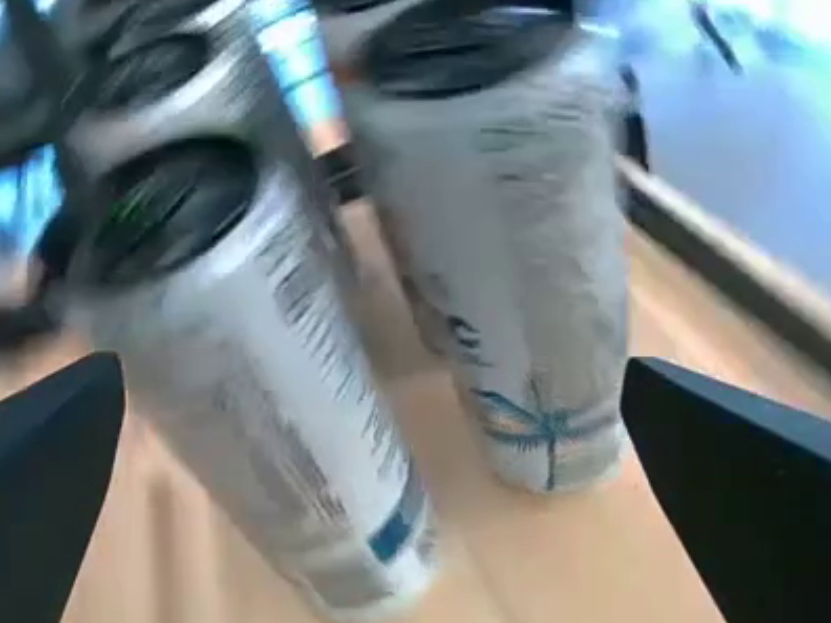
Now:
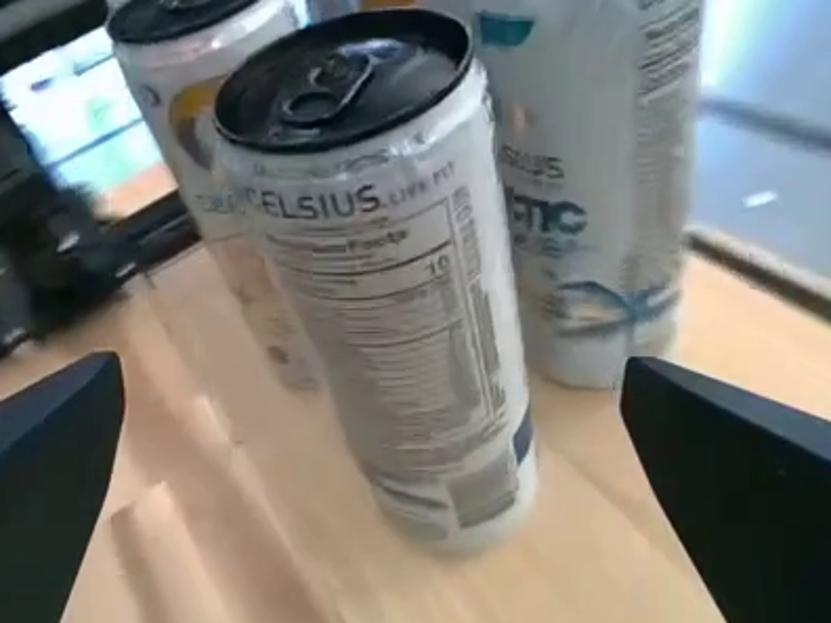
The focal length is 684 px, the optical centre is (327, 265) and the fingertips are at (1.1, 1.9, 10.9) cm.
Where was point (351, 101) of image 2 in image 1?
[158, 229]
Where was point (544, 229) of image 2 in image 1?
[452, 339]
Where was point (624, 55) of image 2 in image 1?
[486, 193]
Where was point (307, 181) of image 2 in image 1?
[121, 317]
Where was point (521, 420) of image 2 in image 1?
[382, 523]
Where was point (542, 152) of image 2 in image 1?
[430, 267]
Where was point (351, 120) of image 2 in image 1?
[150, 249]
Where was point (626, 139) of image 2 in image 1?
[505, 268]
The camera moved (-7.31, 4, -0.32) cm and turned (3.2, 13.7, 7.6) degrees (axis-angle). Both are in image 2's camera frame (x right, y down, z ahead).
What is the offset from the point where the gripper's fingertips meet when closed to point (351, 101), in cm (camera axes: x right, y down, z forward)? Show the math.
In image 1: (158, 229)
Lens distortion: small
With the camera's turn undone = (158, 229) rotated by (-3.2, -13.7, -7.6) degrees = (-31, 302)
Disparity in x = -31 - 351 = -382 px
Pixels from centre = -31 - 327 = -358 px
Depth = (focal length · move right - pixels from centre · move ahead) / disparity = (684 · (-7.31) - (-358) · (-0.32)) / (-382) = (-5000.04 - 114.56) / (-382) = -5114.6 / (-382) = 13.4 cm
Right of the camera = (x - centre x) · depth / focal length = (351 - 327) · 13.4 / 684 = 0.5 cm
Down from the camera = (y - centre y) · depth / focal length = (101 - 265) · 13.4 / 684 = -3.2 cm
Offset = (right, down, depth) - fingertips = (0.5, -3.2, 13.4) - (1.1, 1.9, 10.9) = (-0.6, -5.1, 2.5) cm
If I closed now, would that point be between the fingertips? no
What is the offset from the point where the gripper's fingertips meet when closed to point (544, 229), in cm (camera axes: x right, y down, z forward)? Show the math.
In image 1: (452, 339)
Lens distortion: small
With the camera's turn undone = (452, 339) rotated by (-3.2, -13.7, -7.6) degrees = (299, 370)
Disparity in x = 299 - 544 = -245 px
Pixels from centre = 299 - 327 = -28 px
Depth = (focal length · move right - pixels from centre · move ahead) / disparity = (684 · (-7.31) - (-28) · (-0.32)) / (-245) = (-5000.04 - 8.96) / (-245) = -5009 / (-245) = 20.4 cm
Right of the camera = (x - centre x) · depth / focal length = (544 - 327) · 20.4 / 684 = 6.5 cm
Down from the camera = (y - centre y) · depth / focal length = (229 - 265) · 20.4 / 684 = -1.1 cm
Offset = (right, down, depth) - fingertips = (6.5, -1.1, 20.4) - (1.1, 1.9, 10.9) = (5.4, -3.0, 9.5) cm
If I closed now, would that point be between the fingertips? no
